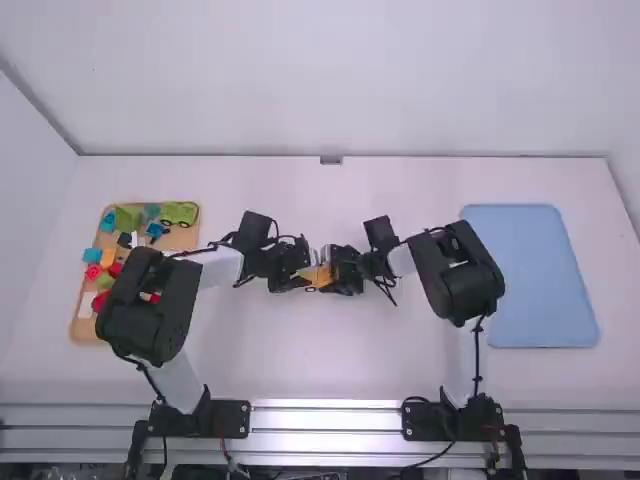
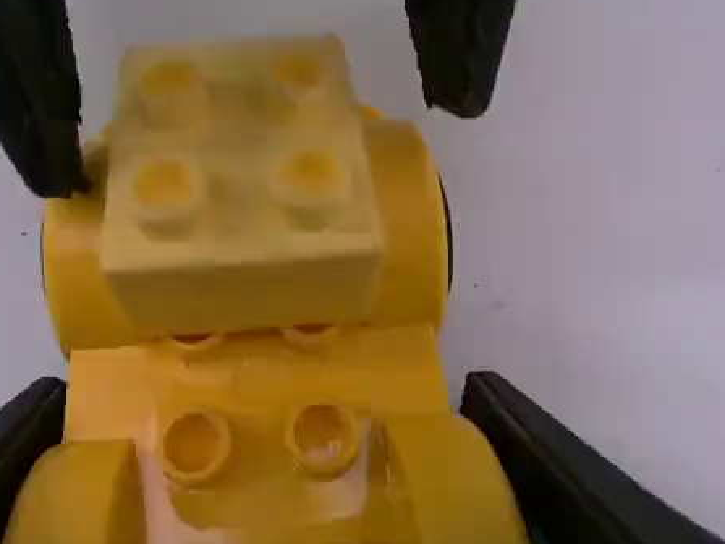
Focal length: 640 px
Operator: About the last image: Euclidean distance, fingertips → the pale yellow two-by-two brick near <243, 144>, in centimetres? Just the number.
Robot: 4.2
